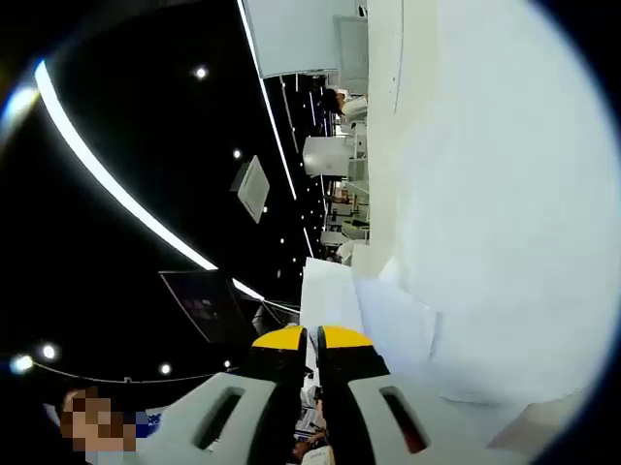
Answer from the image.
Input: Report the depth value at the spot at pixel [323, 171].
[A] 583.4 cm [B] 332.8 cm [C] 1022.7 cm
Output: A
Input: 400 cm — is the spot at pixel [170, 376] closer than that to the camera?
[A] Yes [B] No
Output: A
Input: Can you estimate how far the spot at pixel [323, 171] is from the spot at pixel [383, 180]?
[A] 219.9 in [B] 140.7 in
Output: A
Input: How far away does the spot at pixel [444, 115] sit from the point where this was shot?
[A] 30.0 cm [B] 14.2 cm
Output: B
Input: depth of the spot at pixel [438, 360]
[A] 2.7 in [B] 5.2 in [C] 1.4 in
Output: B
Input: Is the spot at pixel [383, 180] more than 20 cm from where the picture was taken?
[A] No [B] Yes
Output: B
